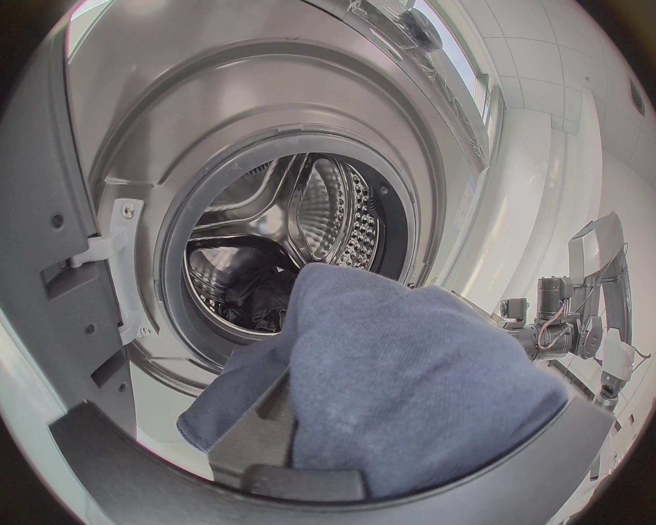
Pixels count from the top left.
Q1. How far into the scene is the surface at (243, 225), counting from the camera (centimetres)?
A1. 38.8

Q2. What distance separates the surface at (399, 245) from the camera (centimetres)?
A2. 25.7

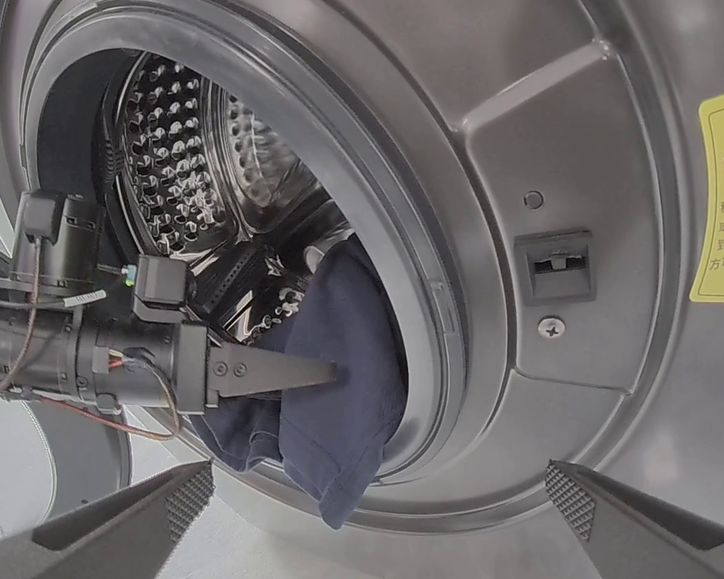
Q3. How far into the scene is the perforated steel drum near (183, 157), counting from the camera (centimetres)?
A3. 45.5

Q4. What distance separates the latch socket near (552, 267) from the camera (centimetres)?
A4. 9.6

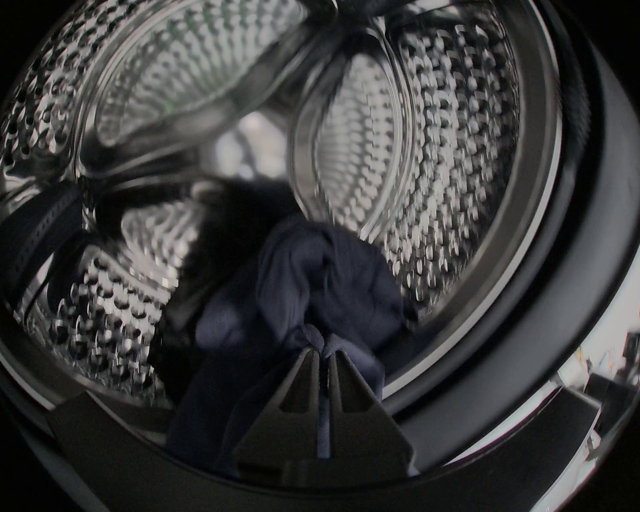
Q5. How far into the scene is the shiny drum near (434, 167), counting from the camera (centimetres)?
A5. 20.6

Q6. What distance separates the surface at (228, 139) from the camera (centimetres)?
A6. 14.9

